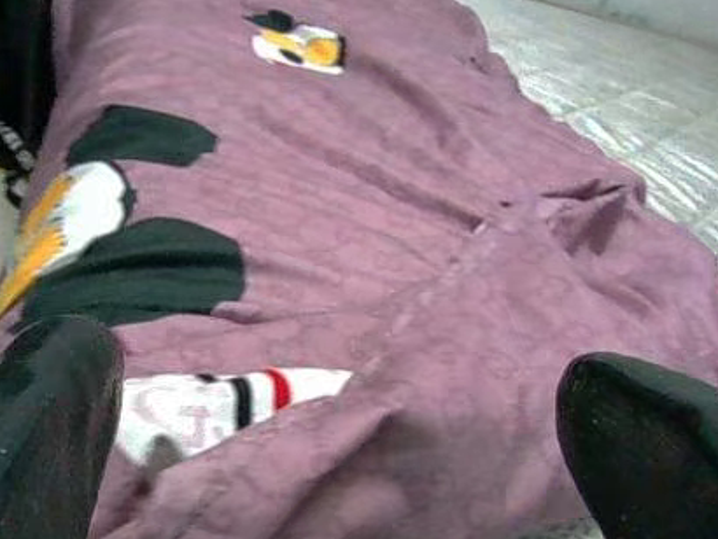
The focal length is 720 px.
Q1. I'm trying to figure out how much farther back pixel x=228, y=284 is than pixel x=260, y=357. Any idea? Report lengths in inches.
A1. 2.3 inches

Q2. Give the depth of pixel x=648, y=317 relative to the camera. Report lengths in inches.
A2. 12.3 inches

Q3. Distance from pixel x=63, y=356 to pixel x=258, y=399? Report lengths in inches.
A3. 5.0 inches

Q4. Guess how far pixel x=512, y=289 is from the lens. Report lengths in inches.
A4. 11.4 inches

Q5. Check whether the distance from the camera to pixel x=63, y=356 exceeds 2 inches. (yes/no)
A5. yes

